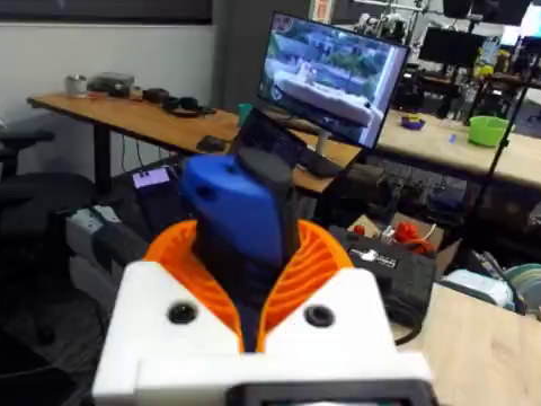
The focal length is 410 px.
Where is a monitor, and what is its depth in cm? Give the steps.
Location: (330, 71)
Endpoints: (315, 124), (341, 30)
Apparent size = √((341 − 315)² + (124 − 30)²) = 98 px
Real size ≈ 36.1 cm
Distance from the camera = focal length × real size / apparent size = 410 × 36.1 / 98 = 151.0 cm
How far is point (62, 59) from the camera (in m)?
2.396
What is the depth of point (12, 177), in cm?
196.3
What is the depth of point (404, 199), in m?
2.831
